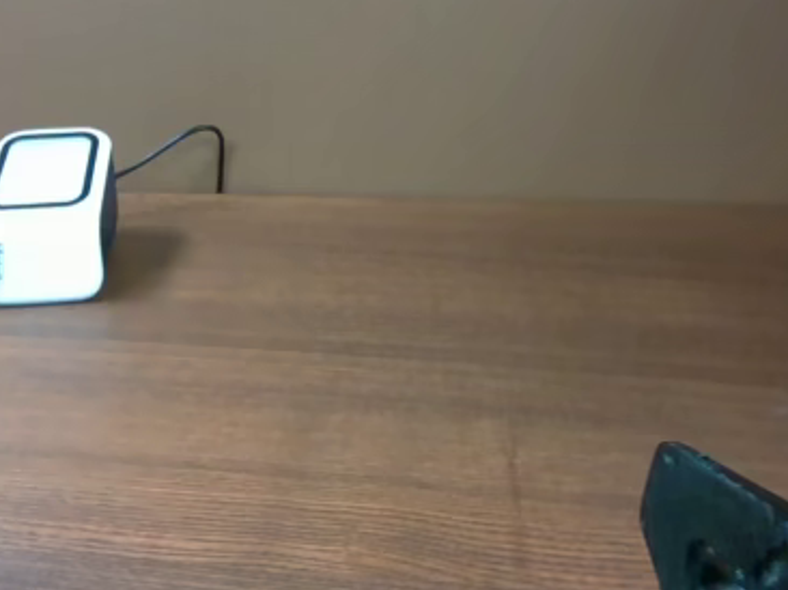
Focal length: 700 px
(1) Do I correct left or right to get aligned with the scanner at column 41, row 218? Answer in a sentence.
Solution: Horizontally, the scanner at column 41, row 218 is offset from the gripper to the left.
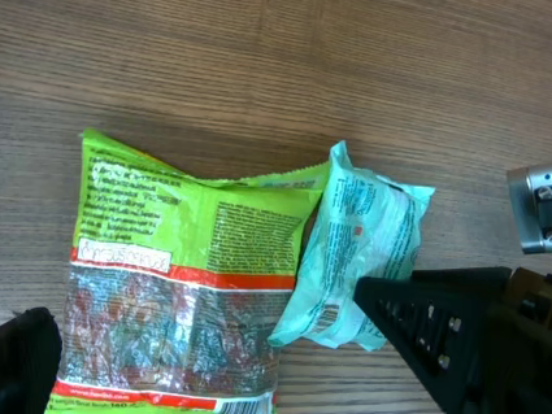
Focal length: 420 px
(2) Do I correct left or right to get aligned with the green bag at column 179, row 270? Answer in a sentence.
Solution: Horizontally, the green bag at column 179, row 270 is offset from the gripper to the left.
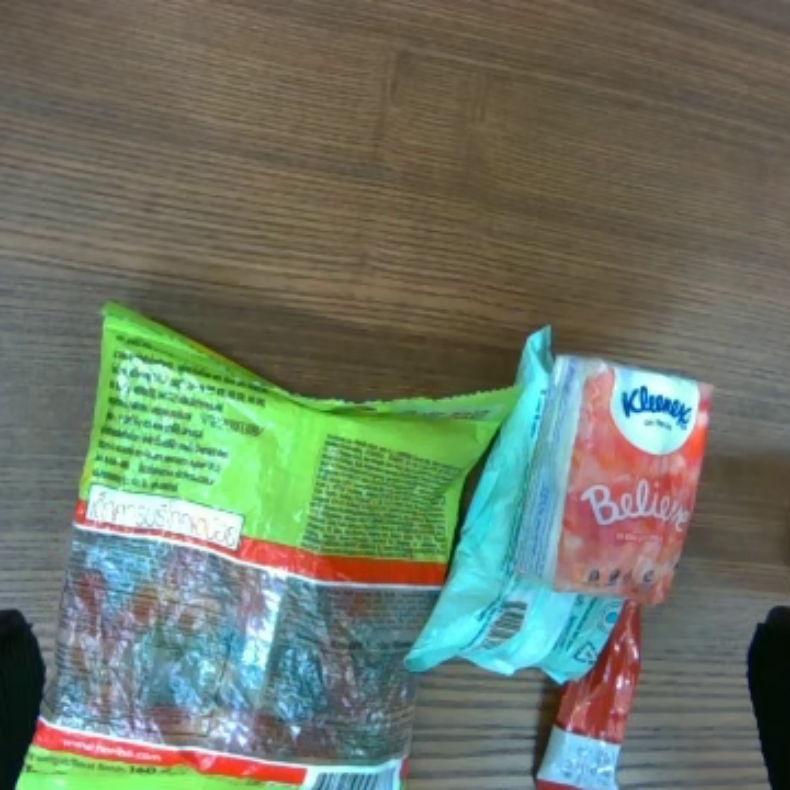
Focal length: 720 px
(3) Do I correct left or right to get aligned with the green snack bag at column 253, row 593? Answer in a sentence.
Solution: Horizontally, the green snack bag at column 253, row 593 is offset from the gripper to the left.
